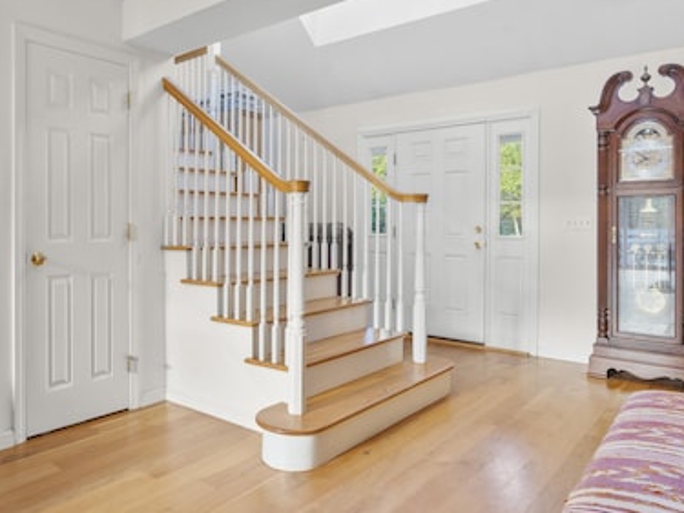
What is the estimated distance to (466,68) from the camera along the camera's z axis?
471cm

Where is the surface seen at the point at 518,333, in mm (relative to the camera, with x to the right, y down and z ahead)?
(1426, 621, 4827)

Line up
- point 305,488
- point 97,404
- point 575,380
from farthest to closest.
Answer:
point 575,380 > point 97,404 > point 305,488

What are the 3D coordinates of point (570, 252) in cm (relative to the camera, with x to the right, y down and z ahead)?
(173, -4, 455)

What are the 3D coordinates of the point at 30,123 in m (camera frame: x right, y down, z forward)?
(-1.56, -0.67, 2.55)

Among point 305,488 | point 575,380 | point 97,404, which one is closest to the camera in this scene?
point 305,488

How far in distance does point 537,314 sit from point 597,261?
27.0 inches

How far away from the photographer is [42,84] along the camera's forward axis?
8.51 feet

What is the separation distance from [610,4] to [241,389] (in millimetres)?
3423

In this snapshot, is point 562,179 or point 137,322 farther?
point 562,179

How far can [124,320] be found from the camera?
10.0ft

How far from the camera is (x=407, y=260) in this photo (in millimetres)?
5553

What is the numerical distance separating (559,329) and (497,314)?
1.62ft

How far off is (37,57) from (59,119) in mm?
318

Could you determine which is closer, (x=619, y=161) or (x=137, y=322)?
(x=137, y=322)

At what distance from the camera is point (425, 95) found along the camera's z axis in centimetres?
517

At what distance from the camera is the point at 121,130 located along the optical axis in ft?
9.74

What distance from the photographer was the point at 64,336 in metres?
2.76

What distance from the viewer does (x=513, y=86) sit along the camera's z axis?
4.73 metres

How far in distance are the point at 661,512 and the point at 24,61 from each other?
9.72 ft

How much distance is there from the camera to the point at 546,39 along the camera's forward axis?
4.23 meters

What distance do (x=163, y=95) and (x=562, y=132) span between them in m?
3.09
